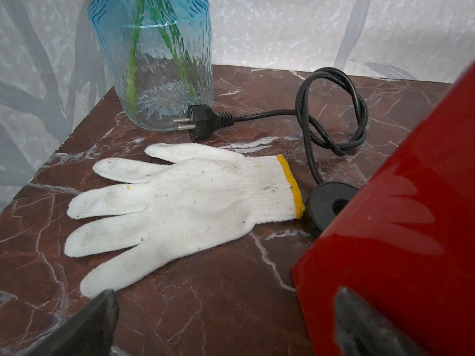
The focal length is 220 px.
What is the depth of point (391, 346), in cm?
6.4
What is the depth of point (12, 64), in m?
0.240
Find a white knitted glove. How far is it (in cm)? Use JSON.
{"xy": [186, 203], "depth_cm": 19.8}
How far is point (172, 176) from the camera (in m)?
0.216
